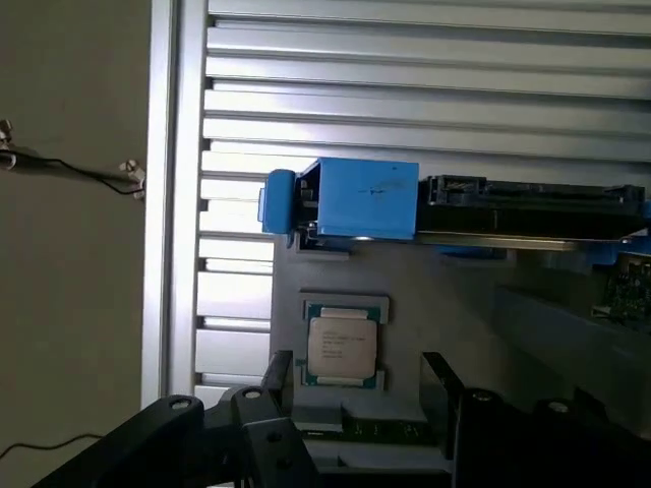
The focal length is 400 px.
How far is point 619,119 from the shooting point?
253 millimetres

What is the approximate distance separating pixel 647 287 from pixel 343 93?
0.202 metres

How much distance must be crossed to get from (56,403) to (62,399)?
0.86 inches

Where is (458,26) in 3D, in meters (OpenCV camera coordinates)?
(0.085, -0.141, 0.252)

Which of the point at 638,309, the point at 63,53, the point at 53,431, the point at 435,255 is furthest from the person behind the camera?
the point at 53,431

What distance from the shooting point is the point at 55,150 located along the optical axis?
41.57 inches

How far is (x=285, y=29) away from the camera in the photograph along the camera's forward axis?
25.5 cm

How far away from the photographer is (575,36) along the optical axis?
251 mm

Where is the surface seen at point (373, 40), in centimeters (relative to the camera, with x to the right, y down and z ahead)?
(3.1, -13.3, 25.4)

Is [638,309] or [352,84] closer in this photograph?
[638,309]

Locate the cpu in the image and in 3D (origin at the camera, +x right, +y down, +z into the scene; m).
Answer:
(345, 345), at (0.012, 0.058, 0.243)

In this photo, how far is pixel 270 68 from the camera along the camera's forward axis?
25.6 centimetres

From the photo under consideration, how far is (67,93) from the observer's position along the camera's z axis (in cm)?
104.6

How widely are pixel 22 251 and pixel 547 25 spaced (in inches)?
50.32

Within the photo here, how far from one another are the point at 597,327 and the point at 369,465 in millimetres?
172

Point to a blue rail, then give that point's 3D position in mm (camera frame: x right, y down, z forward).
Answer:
(361,198), at (9, -13, 102)

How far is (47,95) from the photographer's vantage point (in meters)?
1.049

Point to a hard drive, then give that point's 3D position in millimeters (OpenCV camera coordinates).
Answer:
(529,208), at (55, -11, 108)

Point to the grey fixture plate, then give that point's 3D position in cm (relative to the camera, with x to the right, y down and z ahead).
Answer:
(458, 295), at (8.5, 3.0, 25.6)

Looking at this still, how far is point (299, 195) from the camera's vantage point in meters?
0.108

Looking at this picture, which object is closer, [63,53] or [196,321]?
[196,321]
